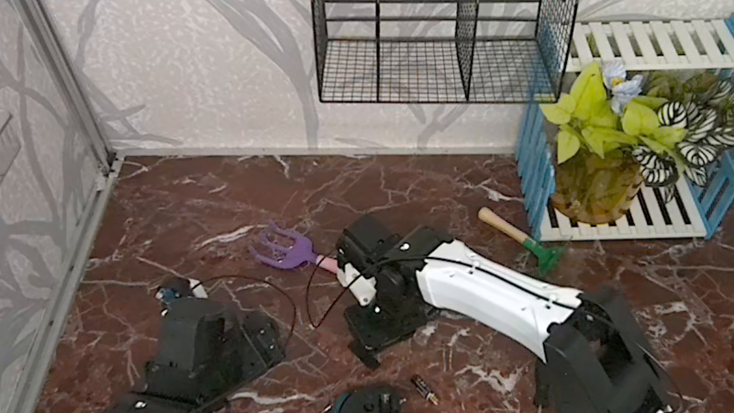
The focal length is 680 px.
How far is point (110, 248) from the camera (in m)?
1.10
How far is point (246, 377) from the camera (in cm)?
76.6
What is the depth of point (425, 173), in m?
1.21
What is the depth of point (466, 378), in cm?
95.3
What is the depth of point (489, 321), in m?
0.68
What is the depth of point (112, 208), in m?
1.16
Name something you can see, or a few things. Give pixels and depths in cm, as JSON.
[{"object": "green wooden mini rake", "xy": [545, 257], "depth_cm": 108.8}]
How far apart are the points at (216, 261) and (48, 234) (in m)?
0.28
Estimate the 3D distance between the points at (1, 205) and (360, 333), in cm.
55.7
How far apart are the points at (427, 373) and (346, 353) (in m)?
0.12
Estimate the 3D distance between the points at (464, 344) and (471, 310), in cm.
30.8
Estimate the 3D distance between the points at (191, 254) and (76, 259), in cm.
21.4
